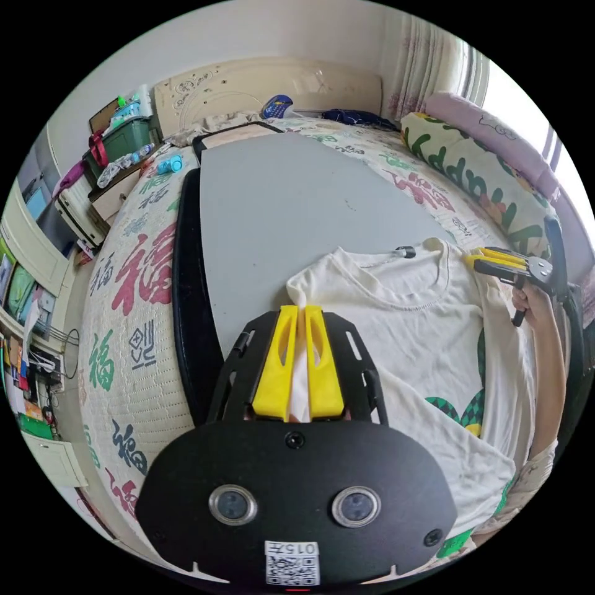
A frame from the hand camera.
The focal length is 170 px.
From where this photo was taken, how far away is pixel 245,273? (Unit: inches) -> 11.5 in
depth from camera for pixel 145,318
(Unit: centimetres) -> 26.7 cm
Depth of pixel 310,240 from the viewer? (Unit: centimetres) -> 32.8 cm
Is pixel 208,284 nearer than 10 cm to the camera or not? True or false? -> False
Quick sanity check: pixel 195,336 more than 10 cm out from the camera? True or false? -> True
